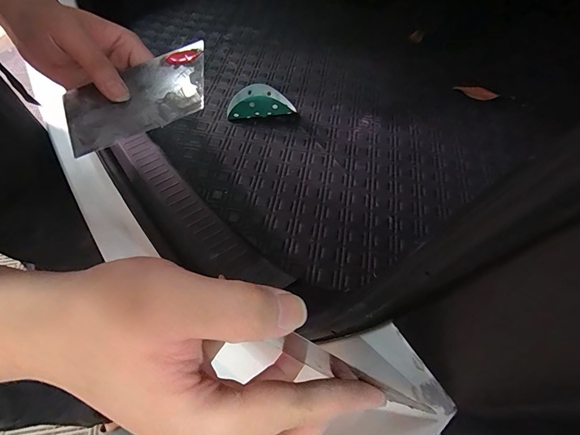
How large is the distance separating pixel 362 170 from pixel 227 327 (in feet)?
1.70

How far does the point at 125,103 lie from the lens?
0.27 m

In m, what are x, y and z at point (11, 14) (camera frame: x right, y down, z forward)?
(-0.232, -0.169, 0.264)

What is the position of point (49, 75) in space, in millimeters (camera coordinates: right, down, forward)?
(-230, -137, 305)

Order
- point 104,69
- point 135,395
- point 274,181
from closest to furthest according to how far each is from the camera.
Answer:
point 135,395 → point 104,69 → point 274,181

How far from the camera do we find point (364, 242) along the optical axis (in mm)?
511

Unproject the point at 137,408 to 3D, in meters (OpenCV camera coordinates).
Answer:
(-0.059, 0.073, 0.122)

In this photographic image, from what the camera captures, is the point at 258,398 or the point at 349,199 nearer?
the point at 258,398

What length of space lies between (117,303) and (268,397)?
0.07 m

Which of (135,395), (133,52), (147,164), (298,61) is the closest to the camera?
(135,395)

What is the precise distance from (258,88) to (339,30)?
15.69 inches

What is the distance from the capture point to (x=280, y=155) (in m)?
0.62

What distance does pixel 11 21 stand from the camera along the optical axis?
26.9 centimetres

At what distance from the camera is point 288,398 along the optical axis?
0.14 meters

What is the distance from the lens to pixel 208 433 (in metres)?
0.13

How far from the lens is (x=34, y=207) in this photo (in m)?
0.45

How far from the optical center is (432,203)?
54.1cm

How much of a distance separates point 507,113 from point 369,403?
70.3 cm

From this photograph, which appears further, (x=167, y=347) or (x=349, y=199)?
(x=349, y=199)

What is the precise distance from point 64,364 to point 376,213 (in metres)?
0.48

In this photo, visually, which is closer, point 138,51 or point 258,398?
point 258,398

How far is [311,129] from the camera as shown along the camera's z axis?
25.78 inches
